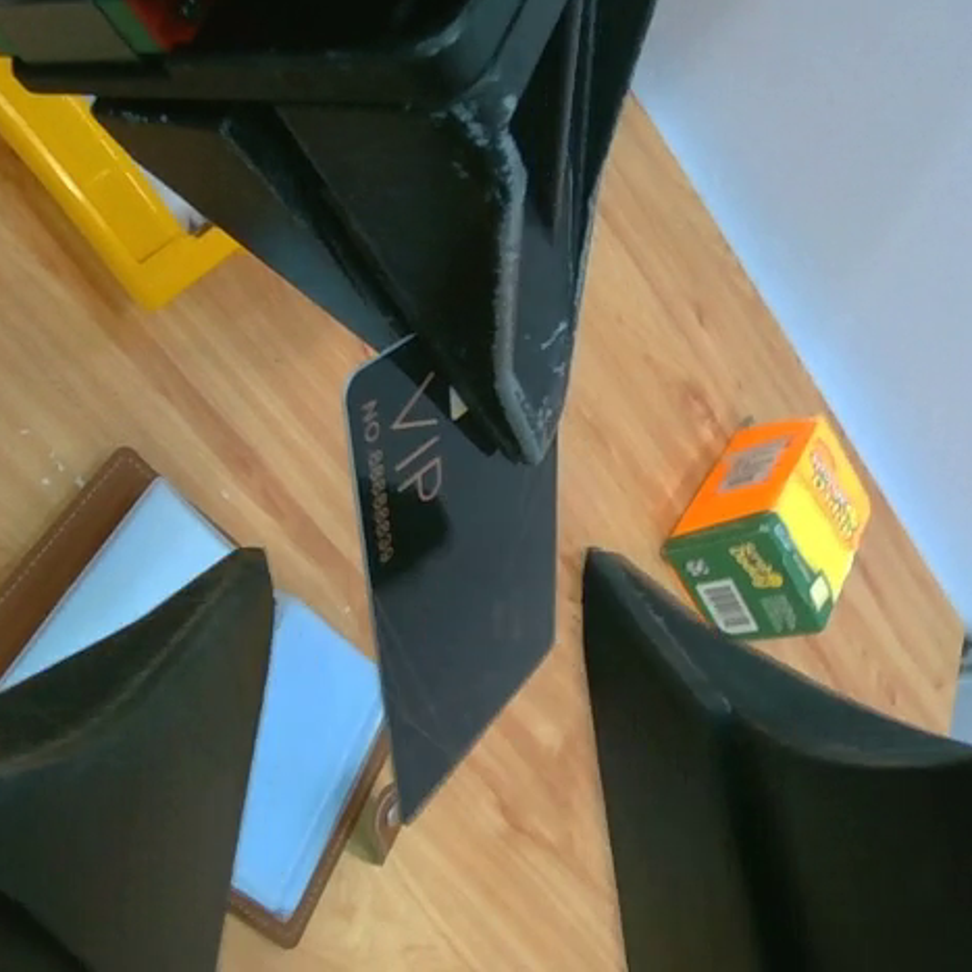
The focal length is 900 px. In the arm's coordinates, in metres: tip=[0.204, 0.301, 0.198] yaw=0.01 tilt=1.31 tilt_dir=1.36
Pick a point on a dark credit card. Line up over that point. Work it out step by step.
Dark credit card: pixel (452, 504)
Where the gripper would land: (386, 575)
Error right in the image: about -0.003 m
Error up in the image: about 0.007 m
Image right, in the arm's axes = (cos(yaw), sin(yaw)) = (cos(0.01), sin(0.01)) = (1.000, 0.010)
Image up, in the arm's axes = (-sin(yaw), cos(yaw)) = (-0.010, 1.000)
Move = error right * image right + error up * image up = -0.003 * (1.000, 0.010) + 0.007 * (-0.010, 1.000) = (-0.003, 0.007) m
Target = tip + move = (0.204, 0.301) + (-0.003, 0.007) = (0.201, 0.308) m
Distance to move = sqrt((-0.003)^2 + 0.007^2) = 0.008 m
Lined up already (within 0.02 m)? 0.008 < 0.02, so yes
